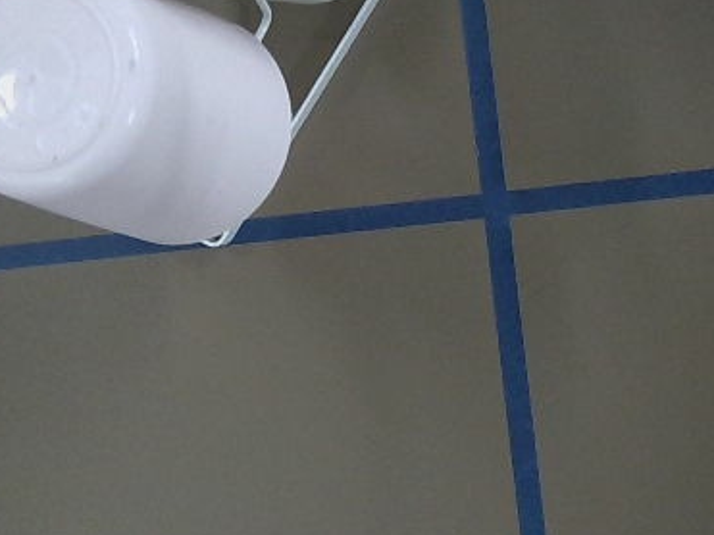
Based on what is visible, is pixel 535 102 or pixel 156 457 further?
pixel 156 457

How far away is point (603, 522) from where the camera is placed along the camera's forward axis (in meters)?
0.361

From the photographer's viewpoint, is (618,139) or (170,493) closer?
(618,139)

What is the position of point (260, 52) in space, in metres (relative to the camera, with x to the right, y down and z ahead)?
(-0.029, -0.066, 0.270)

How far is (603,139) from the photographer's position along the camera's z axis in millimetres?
353

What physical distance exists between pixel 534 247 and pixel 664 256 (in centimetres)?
5.1

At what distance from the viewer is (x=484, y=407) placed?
363mm

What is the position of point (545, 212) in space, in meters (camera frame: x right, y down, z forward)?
(0.076, -0.022, 0.357)

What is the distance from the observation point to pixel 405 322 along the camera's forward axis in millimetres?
365

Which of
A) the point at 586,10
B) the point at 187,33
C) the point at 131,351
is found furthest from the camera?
the point at 131,351

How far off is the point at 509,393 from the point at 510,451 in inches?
0.90

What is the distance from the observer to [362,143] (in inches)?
14.27

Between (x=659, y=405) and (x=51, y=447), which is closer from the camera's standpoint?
(x=659, y=405)

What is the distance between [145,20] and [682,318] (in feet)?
0.795

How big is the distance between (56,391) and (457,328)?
0.168m

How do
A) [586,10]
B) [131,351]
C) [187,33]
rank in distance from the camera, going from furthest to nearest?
1. [131,351]
2. [586,10]
3. [187,33]

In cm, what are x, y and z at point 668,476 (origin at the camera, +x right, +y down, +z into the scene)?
(12.3, 8.2, 35.7)

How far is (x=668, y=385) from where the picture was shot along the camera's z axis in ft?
1.165

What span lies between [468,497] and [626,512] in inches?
2.44

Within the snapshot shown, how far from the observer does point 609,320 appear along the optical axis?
0.356 metres

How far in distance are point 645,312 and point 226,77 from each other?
201mm

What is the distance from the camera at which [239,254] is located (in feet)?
1.215

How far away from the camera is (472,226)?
1.181 feet
